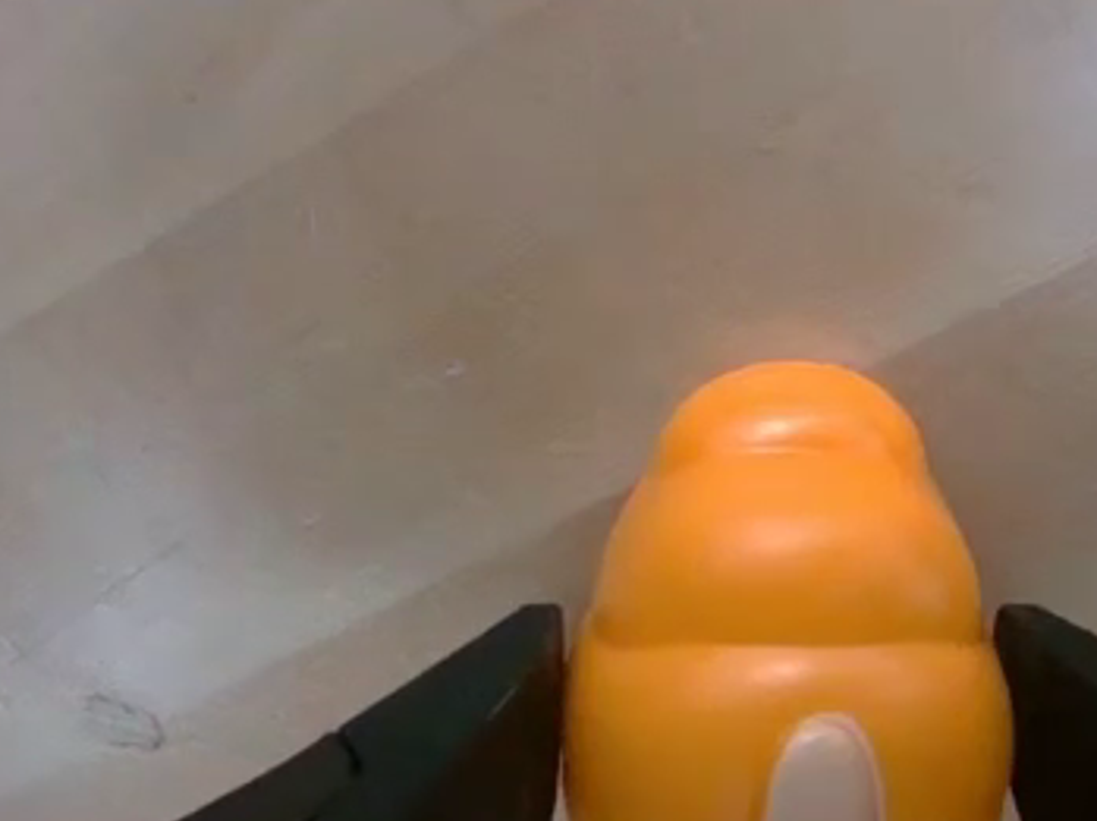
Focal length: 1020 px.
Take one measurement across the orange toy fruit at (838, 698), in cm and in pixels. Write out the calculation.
Real span ≈ 4.0 cm
Edge pixels: (570, 698), (1007, 698)
Span in pixels = 1007 - 570 = 437 px
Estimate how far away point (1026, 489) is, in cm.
10.9
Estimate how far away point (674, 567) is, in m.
0.089
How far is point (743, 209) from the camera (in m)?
0.098
